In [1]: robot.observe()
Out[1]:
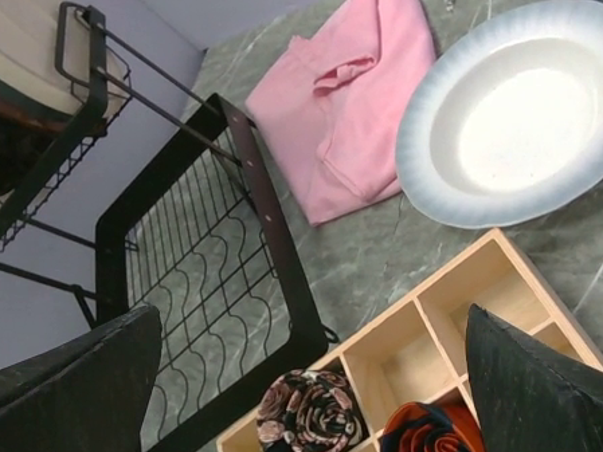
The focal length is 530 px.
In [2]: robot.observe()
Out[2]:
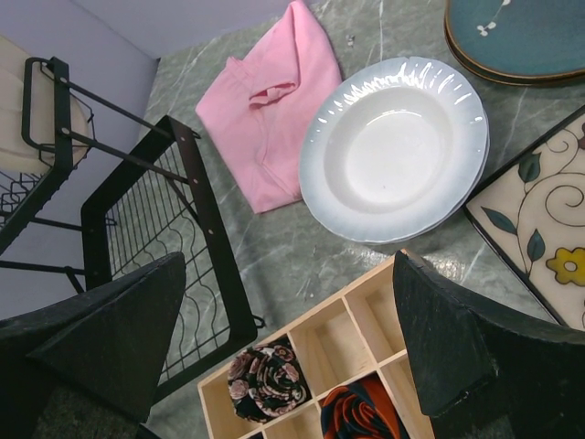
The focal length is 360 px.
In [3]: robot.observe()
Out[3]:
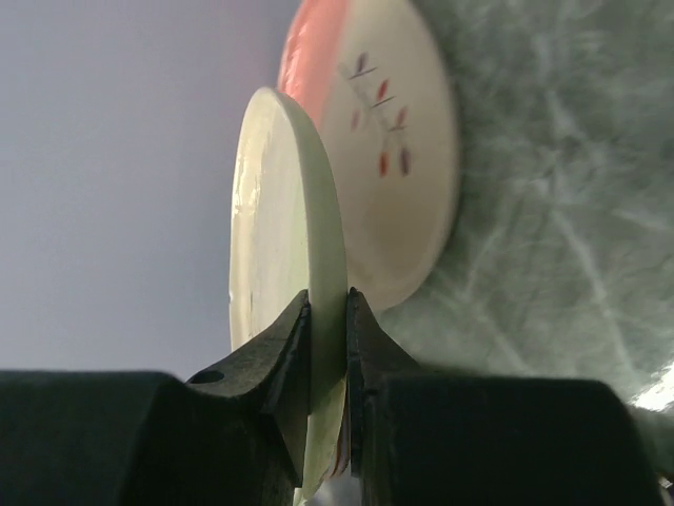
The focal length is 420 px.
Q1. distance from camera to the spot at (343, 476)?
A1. Approximately 415 millimetres.

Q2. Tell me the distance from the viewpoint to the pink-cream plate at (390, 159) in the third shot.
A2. Approximately 233 millimetres.

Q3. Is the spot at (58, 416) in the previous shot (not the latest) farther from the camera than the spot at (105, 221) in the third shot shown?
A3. No.

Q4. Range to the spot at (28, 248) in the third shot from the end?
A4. Approximately 714 millimetres.

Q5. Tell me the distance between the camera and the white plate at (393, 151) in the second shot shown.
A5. Approximately 408 millimetres.

